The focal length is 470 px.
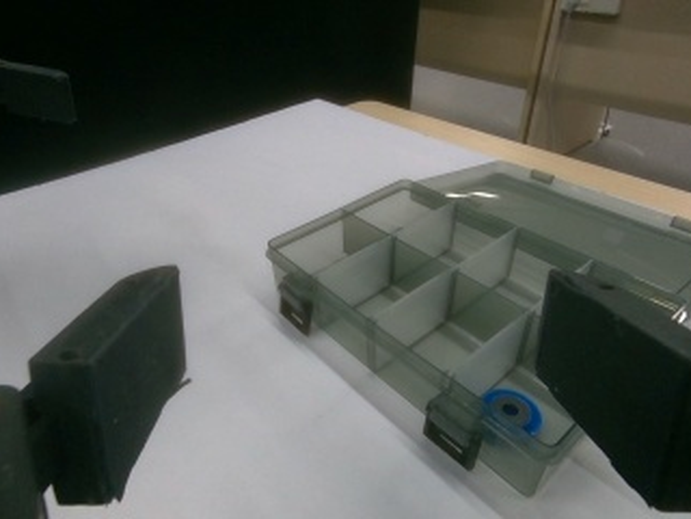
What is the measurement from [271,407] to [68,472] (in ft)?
0.62

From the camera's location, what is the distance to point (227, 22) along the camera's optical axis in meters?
0.90

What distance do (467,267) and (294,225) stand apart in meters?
0.16

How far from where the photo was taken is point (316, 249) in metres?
0.33

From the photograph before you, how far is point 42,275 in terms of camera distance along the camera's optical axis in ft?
1.12

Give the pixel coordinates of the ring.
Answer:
[510, 414]

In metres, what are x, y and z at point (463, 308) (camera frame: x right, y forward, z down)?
(0.068, 0.278, 0.028)

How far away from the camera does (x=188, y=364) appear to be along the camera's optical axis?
0.27 metres

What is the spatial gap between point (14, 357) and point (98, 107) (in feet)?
2.20

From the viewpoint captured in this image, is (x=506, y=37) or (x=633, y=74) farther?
(x=506, y=37)

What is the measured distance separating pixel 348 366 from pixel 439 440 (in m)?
0.07

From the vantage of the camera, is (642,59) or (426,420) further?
(642,59)

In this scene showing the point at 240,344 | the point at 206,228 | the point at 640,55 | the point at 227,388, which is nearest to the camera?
the point at 227,388

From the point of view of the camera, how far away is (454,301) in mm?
282

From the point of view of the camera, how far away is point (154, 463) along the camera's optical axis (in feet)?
0.72

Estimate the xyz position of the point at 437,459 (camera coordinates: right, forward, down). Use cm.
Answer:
(4.2, 22.1, 9.3)

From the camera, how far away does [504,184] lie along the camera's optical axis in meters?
0.42

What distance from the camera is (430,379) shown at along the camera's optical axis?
0.21 meters
